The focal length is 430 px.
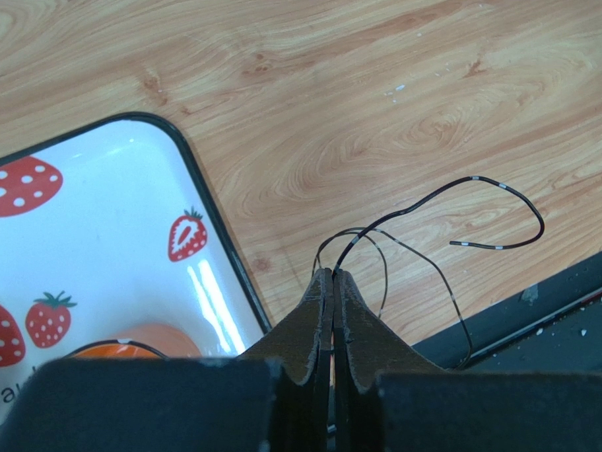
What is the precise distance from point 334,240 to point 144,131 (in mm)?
176

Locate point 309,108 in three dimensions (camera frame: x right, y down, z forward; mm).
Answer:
(8, -102, 371)

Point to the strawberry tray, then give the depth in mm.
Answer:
[106,214], 351 mm

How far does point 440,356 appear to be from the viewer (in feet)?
1.201

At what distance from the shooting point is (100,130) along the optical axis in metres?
0.344

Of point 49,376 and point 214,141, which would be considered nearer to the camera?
point 49,376

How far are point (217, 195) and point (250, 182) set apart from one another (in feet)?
0.095

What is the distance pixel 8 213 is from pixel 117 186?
8.2 centimetres

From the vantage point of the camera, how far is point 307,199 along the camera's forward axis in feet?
1.199

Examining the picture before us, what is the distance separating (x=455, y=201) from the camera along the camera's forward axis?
14.69 inches

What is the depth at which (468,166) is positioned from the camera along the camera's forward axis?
376 millimetres

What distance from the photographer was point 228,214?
360 millimetres

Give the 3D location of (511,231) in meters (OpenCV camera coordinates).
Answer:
(0.192, 0.005, 0.375)

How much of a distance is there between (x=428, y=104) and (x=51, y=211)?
1.067 feet

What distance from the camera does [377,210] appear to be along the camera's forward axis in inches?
14.50

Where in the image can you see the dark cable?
[474,178]

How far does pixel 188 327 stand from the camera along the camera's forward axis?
1.143 ft

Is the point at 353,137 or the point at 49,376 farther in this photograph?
the point at 353,137

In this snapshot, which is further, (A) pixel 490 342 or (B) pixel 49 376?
(A) pixel 490 342
